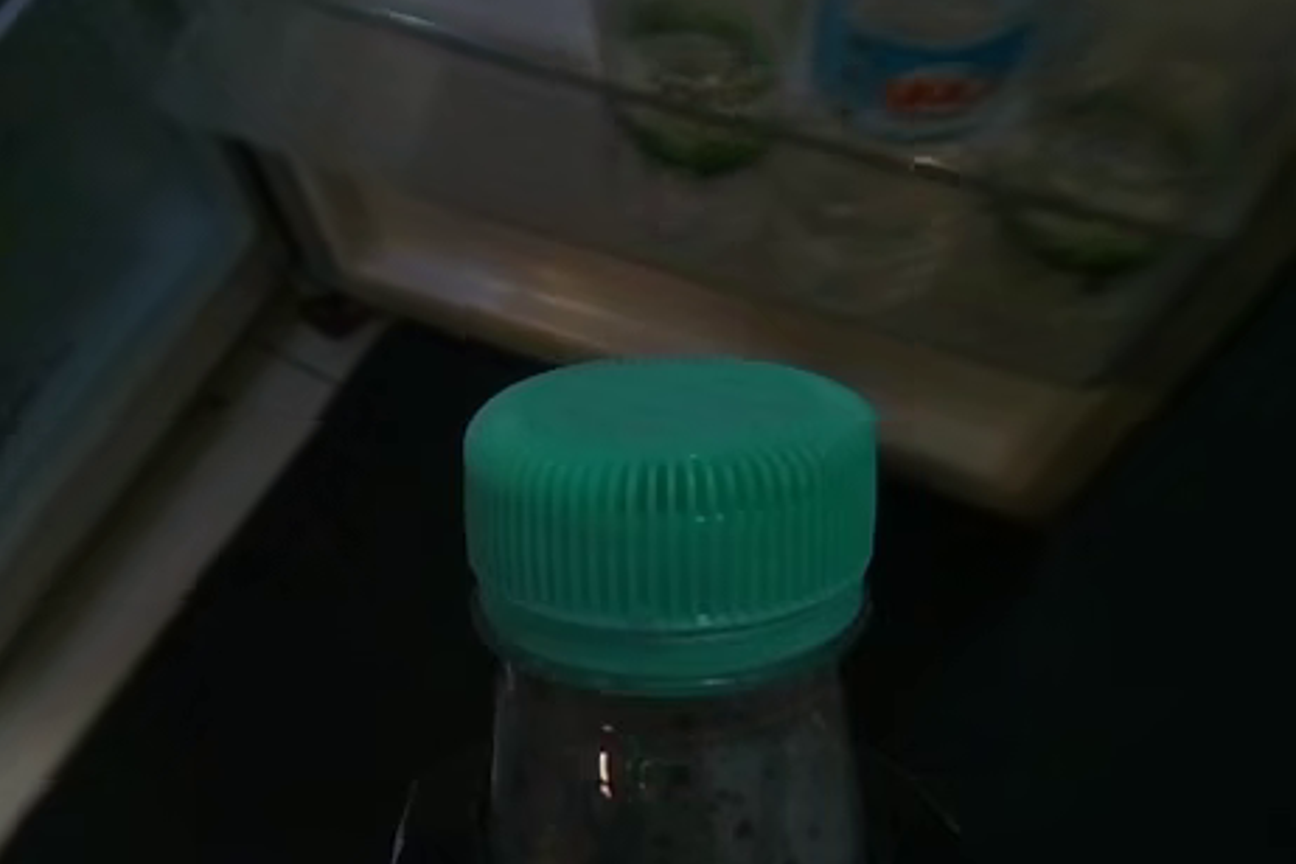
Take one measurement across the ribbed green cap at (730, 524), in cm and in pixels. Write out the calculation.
True size ≈ 2.8 cm
Edge pixels: (467, 524), (873, 524)
Apparent size = 873 - 467 = 406 px
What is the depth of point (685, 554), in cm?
7.0
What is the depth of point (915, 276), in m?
0.40
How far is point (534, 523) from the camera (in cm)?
7.3
